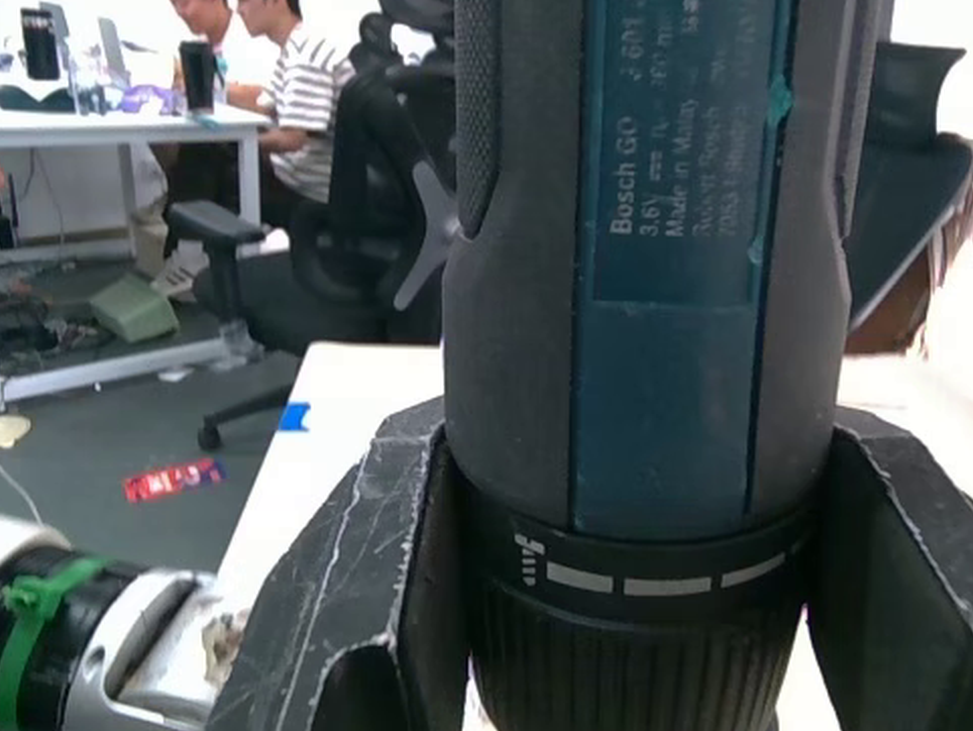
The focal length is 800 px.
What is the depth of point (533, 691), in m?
0.08
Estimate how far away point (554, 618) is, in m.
0.07
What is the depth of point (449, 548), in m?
0.07
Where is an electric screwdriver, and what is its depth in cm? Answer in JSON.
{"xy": [661, 106], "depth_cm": 5.9}
